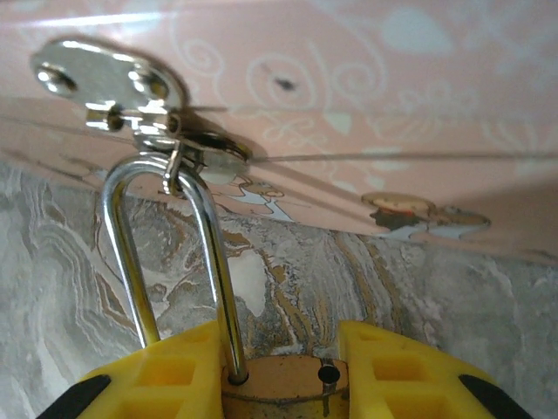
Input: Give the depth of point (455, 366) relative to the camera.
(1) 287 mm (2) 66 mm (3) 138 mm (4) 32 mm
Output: 2
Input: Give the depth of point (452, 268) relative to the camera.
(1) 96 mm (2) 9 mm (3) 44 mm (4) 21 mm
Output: 1
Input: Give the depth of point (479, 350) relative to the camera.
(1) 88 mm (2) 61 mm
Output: 1
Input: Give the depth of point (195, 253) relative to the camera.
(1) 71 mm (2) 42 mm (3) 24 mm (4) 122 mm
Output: 4
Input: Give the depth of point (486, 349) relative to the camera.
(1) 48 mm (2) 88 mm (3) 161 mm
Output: 2
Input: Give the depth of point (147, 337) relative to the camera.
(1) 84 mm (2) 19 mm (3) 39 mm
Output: 1
